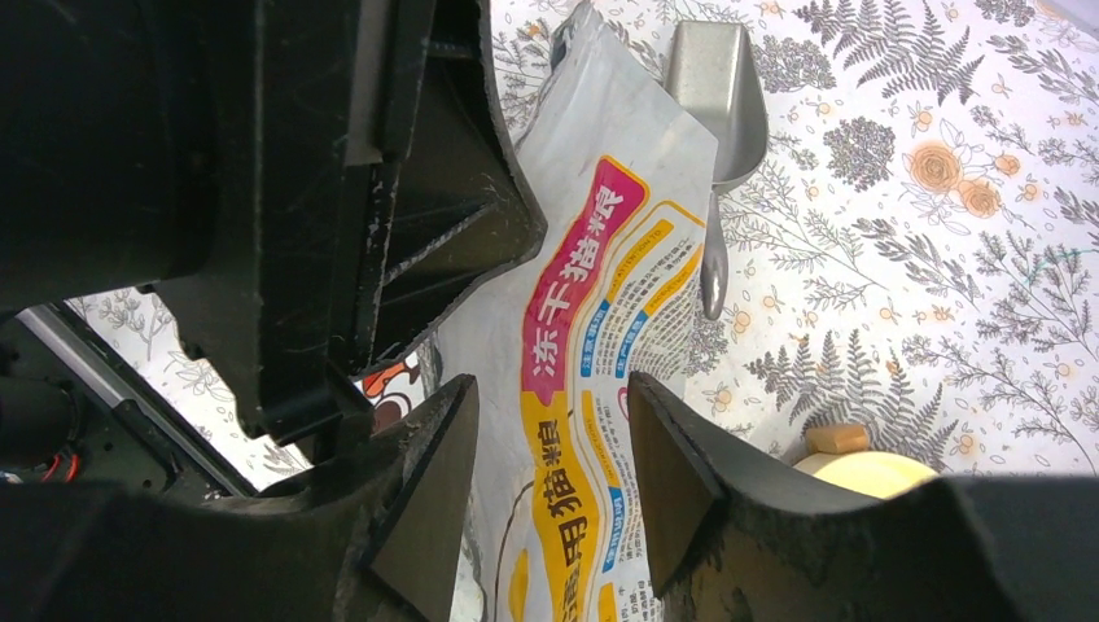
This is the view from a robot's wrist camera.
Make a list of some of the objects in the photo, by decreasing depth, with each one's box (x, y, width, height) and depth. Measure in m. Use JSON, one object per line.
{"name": "metal scoop", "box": [665, 21, 104, 299], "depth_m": 0.446}
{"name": "pale yellow bowl", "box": [794, 451, 143, 48], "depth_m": 0.361}
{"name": "brown wooden block", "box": [805, 424, 65, 31], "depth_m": 0.358}

